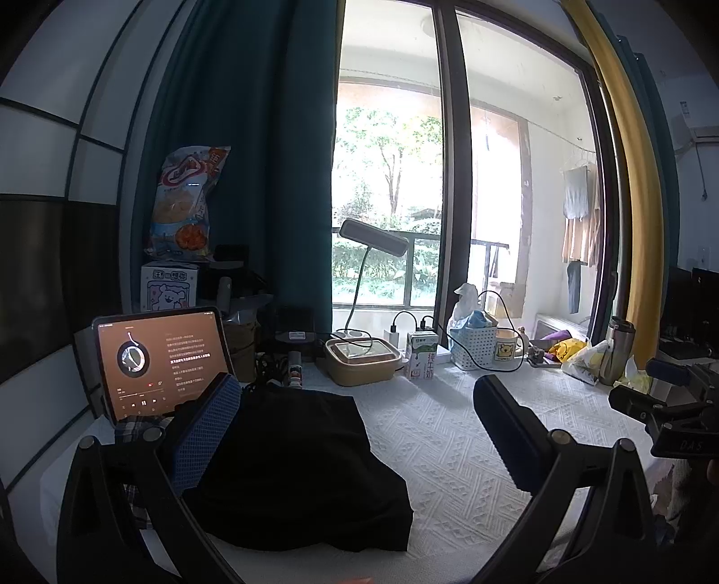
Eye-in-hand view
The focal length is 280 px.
> How far is the black pants located at <292, 463> from me, looking through this camera?
[a] 39.3 centimeters [b] 9.4 centimeters [c] 15.1 centimeters [d] 24.4 centimeters
[d]
> How far is point <306, 245> from me, looking through this camera?
[a] 127.7 centimeters [b] 27.0 centimeters [c] 58.7 centimeters [d] 278.1 centimeters
[c]
> How far is point <330, 147> from me, looking through this camera?
[a] 78.8 centimeters [b] 51.6 centimeters
[b]
> How far is point <160, 222> from me, looking through this camera?
[a] 26.2 centimeters [b] 48.6 centimeters
[b]
> How far is point <543, 268> from me, looking through this camera?
[a] 121.6 centimeters [b] 207.5 centimeters
[b]
> How far is point <425, 421> from me, looking through this camera?
[a] 44.6 centimeters [b] 89.2 centimeters
[a]
